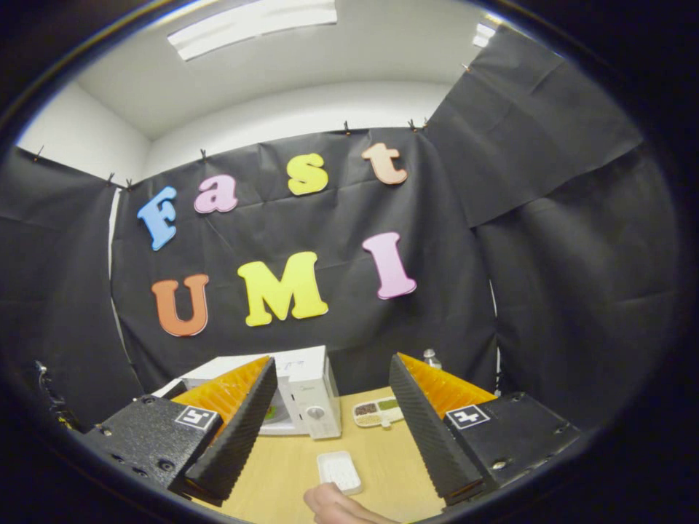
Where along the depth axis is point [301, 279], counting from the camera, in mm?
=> Estimated at 917 millimeters.
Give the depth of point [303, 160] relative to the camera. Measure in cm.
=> About 103.3 centimeters.
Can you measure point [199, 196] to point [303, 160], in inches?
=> About 22.0 inches, straight-line.
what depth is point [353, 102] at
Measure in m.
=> About 1.343 meters.
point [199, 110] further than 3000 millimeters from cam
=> No
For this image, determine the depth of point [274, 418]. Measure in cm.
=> About 52.7 centimeters from the camera.
